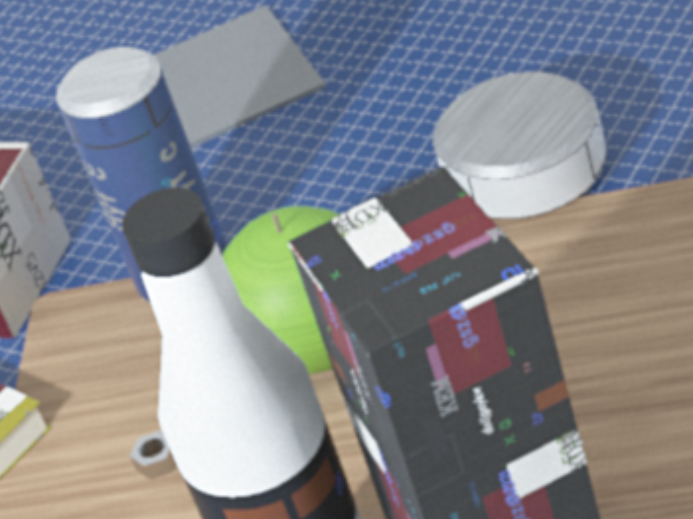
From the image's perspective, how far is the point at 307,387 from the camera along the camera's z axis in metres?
0.762

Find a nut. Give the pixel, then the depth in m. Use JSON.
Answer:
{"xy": [151, 448], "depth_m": 0.956}

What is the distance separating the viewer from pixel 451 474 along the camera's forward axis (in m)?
0.735

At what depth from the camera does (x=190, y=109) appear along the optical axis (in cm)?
116.5

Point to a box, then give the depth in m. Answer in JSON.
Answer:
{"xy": [462, 423], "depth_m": 0.724}

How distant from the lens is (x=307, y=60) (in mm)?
1173

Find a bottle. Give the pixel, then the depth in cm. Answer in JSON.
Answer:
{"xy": [257, 454], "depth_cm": 75.0}

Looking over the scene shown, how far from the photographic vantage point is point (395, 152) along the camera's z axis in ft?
3.581

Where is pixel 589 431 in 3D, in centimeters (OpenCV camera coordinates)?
(10.8, 7.6, 90.2)

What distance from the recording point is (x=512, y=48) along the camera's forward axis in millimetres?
1137

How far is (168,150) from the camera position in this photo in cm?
97.8

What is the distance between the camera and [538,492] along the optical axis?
759 millimetres
